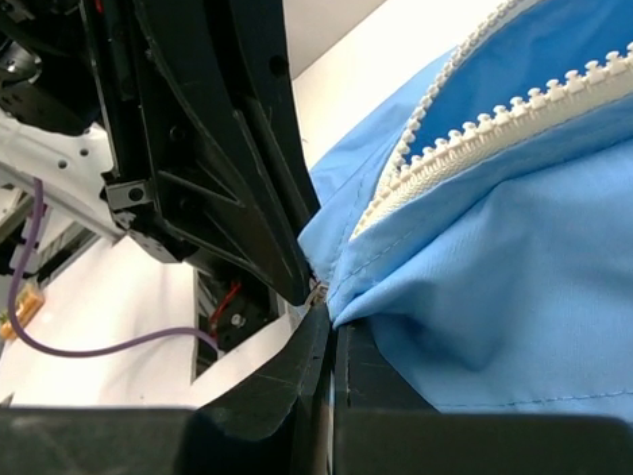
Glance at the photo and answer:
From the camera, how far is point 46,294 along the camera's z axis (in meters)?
0.93

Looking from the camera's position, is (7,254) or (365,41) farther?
(7,254)

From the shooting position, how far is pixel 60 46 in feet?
0.92

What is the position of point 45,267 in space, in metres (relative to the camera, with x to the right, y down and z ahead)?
(-0.505, 0.057, 1.026)

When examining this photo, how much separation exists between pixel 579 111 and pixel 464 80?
0.06 metres

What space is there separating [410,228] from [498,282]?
0.077ft

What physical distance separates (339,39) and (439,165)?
0.67m

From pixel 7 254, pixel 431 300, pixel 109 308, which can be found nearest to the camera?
pixel 431 300

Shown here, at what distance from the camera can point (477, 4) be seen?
1.804ft

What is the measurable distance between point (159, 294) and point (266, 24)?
0.51 metres

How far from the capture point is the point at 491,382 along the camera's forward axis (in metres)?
0.12

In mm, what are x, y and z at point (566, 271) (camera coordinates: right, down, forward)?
(54, 7, 111)

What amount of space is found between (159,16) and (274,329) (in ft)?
1.08

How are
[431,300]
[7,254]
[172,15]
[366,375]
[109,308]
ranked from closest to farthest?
[366,375] < [431,300] < [172,15] < [109,308] < [7,254]

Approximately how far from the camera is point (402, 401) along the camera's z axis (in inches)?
3.15

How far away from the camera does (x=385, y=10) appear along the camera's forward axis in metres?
0.69

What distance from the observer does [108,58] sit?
203mm

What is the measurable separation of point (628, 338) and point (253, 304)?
1.387 feet

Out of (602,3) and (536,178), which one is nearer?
(536,178)

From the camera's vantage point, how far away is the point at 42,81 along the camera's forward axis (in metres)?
0.29

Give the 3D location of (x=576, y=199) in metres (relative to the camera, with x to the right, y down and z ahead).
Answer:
(0.054, -0.008, 0.107)

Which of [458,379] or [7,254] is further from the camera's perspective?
[7,254]

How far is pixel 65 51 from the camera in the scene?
11.16 inches
